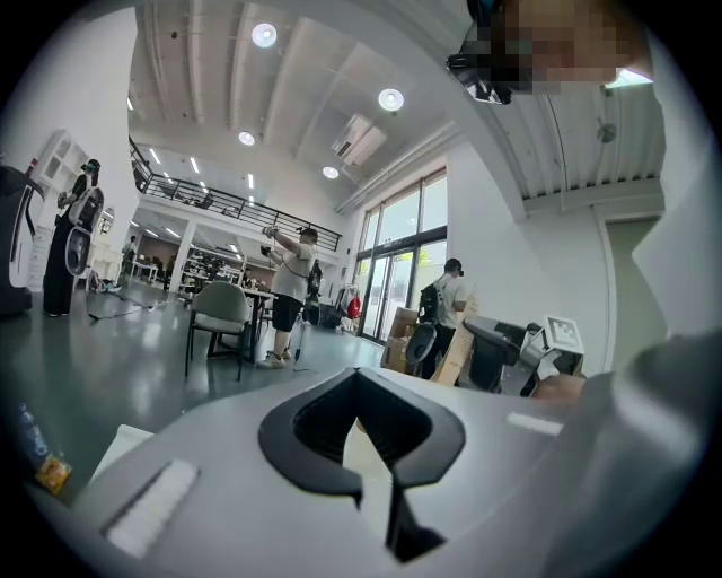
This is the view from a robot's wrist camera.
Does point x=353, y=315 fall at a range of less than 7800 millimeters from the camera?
yes

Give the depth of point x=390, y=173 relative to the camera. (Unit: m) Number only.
4.434

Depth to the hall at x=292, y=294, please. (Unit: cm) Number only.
177.9

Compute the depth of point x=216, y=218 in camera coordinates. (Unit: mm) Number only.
4408

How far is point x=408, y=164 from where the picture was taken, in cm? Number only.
404.6

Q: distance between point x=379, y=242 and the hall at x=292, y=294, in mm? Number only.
3953

